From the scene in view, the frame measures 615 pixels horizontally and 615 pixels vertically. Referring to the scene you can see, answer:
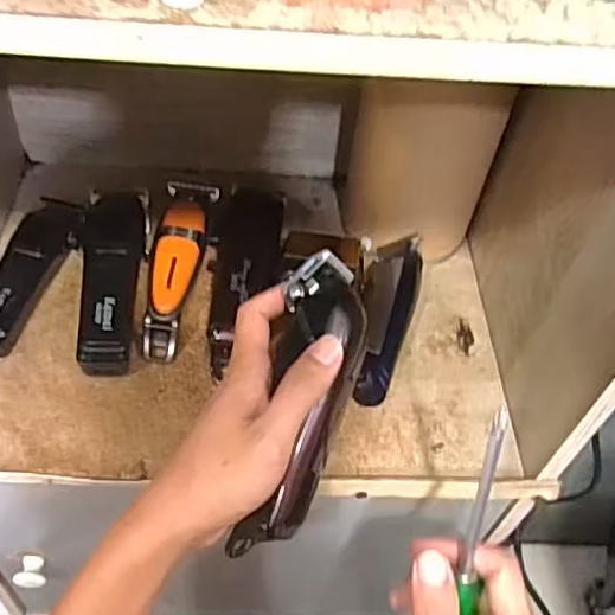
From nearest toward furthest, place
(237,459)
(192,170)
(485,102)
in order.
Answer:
(237,459) → (485,102) → (192,170)

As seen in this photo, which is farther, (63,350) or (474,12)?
(63,350)

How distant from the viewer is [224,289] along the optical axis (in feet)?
1.609

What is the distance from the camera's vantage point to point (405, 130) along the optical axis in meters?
0.487

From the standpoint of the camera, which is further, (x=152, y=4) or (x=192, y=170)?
(x=192, y=170)

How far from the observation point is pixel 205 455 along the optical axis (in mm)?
367

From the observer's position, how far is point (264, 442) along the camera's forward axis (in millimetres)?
365

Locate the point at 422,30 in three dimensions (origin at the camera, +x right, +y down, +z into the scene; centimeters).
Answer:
(3.5, -8.5, 22.3)

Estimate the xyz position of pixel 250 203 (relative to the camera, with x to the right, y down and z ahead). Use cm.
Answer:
(-4.5, -8.1, 55.4)

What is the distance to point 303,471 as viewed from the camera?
390 millimetres

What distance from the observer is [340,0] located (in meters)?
0.230

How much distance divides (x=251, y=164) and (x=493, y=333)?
0.794ft

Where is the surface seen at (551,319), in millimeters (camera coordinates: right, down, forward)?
(148, 8, 438)

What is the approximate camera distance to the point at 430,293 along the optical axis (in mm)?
559

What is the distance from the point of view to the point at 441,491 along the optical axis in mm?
441

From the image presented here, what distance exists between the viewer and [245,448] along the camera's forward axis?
0.363m

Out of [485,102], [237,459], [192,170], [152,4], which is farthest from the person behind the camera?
[192,170]

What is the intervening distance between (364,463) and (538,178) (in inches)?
8.43

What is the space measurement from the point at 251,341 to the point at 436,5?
0.710 ft

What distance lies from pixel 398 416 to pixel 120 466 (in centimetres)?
18.6

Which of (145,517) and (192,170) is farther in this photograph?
(192,170)

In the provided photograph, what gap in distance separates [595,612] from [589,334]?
3.445 feet

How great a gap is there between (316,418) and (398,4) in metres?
0.226
